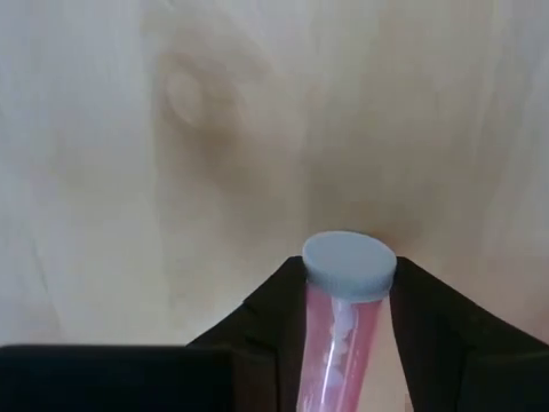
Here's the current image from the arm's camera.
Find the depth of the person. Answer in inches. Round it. not found
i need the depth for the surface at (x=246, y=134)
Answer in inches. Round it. 4
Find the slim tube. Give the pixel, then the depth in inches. (x=342, y=327), 4 in
